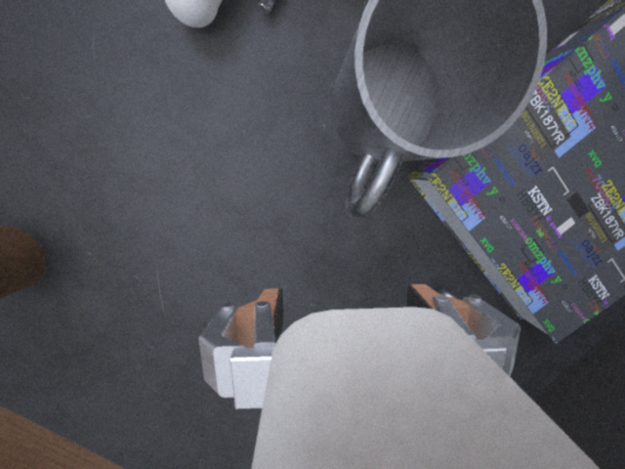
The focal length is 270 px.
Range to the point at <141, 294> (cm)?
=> 20.7 centimetres
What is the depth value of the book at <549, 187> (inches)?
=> 6.6 inches
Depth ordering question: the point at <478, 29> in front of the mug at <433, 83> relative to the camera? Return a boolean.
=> true
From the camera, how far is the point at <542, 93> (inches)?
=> 6.1 inches
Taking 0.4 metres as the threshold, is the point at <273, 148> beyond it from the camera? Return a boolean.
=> false
